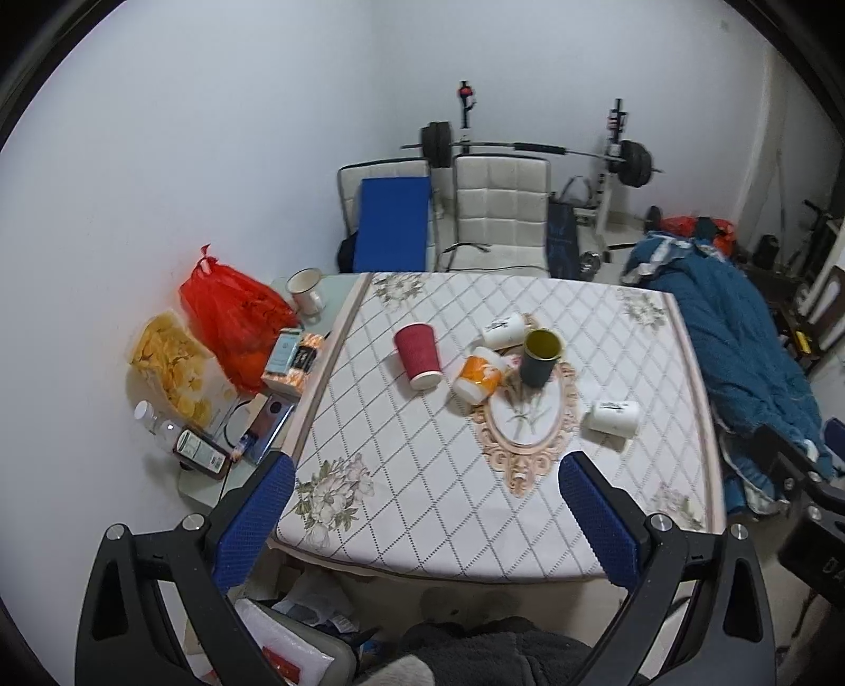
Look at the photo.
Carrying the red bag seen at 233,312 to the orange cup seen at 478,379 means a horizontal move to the right in the frame.
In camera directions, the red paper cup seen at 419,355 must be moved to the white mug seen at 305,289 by 29 centimeters to the left, 17 centimeters up and 15 centimeters forward.
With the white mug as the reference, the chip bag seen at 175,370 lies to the left in the picture.
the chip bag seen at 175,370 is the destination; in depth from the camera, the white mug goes closer
